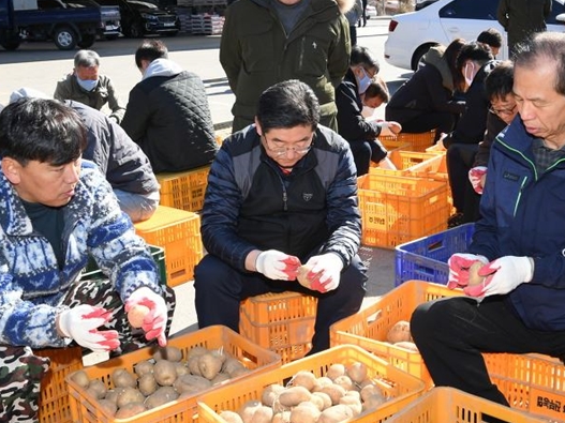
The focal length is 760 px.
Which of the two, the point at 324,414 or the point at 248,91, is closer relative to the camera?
the point at 324,414

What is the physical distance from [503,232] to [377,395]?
0.78 metres

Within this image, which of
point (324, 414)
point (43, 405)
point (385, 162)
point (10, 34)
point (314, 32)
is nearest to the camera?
point (324, 414)

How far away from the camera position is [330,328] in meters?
3.15

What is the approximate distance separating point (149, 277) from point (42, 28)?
19.9m

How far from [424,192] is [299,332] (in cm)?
189

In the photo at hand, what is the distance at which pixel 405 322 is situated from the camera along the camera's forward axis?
343 centimetres

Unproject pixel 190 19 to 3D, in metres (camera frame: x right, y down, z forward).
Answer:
(-3.06, -6.38, 25.33)

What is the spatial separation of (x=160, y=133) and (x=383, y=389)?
309cm

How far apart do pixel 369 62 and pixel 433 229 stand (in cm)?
183

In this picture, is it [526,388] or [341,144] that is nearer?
[526,388]

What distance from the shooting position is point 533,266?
2.58m

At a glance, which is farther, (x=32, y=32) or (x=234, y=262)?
(x=32, y=32)

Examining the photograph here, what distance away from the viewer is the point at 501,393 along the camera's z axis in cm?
285

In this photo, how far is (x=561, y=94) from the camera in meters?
2.54

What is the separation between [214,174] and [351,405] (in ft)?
4.20

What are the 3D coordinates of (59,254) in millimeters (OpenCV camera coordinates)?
(-891, 172, 3056)

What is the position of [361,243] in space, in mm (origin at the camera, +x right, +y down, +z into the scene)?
(562, 228, 5336)

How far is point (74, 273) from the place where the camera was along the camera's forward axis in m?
3.14

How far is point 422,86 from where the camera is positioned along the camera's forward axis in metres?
6.69

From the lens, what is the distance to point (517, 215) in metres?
2.77

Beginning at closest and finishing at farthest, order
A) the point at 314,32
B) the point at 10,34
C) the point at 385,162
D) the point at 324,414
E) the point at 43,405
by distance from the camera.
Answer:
1. the point at 324,414
2. the point at 43,405
3. the point at 314,32
4. the point at 385,162
5. the point at 10,34

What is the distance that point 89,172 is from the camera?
10.3 ft
